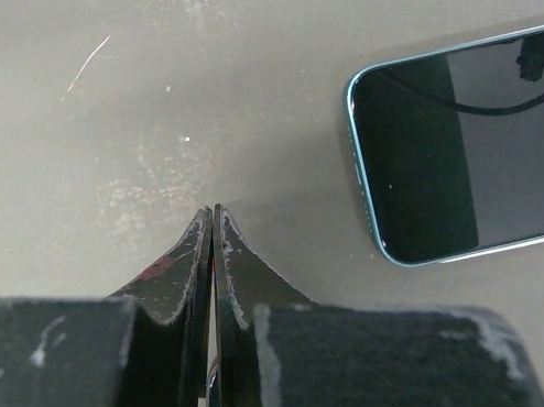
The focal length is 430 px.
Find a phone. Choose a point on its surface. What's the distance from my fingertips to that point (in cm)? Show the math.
Where the fingertips would meet: pixel (213, 219), depth ≈ 14.9 cm
Phone: pixel (463, 130), depth ≈ 15.6 cm
Ahead = object depth - fingertip depth = 15.6 - 14.9 = 0.7 cm
Right of the fingertips ≈ 9.1 cm
Down from the fingertips ≈ -3.1 cm
Straight-line distance = √(ahead² + right² + down²) = √(0.7² + 9.1² + (-3.1)²) = 9.6 cm
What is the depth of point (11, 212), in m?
0.172
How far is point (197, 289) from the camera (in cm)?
8.5
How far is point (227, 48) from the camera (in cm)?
17.2
